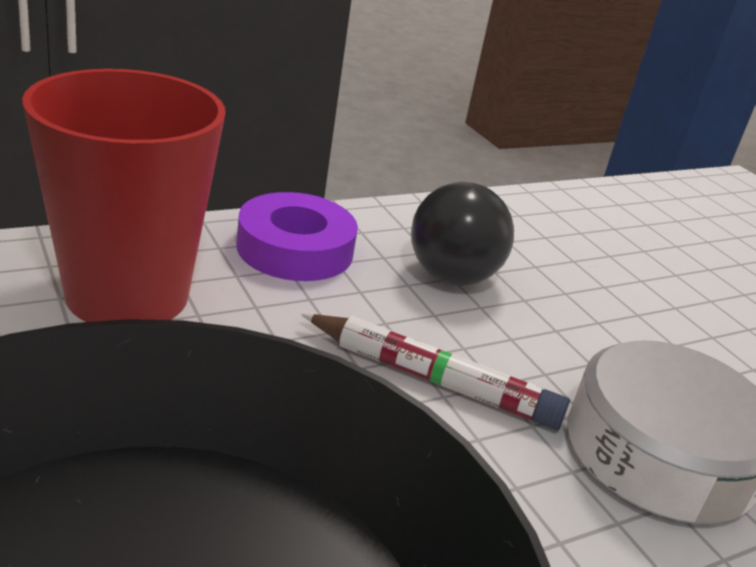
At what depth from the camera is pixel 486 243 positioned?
432 millimetres

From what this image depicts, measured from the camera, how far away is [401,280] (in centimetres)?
46.1

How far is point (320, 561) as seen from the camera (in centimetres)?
28.9

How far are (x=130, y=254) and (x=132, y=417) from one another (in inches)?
3.00

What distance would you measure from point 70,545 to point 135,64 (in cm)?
108.3

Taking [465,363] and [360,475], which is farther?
[465,363]

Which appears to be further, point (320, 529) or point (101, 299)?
point (101, 299)

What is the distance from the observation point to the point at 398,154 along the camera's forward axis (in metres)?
2.652

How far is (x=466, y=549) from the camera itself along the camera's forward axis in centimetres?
27.5

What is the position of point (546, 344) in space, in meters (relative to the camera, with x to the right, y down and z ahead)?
(0.087, 0.032, 0.431)

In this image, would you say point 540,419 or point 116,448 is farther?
point 540,419

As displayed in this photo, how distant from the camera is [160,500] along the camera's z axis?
0.300m

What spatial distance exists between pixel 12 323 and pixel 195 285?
89 mm

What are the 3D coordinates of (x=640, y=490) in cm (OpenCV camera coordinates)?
(10.5, 8.2, 33.2)

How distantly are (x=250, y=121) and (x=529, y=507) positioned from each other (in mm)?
1123

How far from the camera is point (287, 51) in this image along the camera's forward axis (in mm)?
1319

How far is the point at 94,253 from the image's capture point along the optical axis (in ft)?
1.173

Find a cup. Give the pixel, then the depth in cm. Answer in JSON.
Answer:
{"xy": [124, 187], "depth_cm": 33.7}
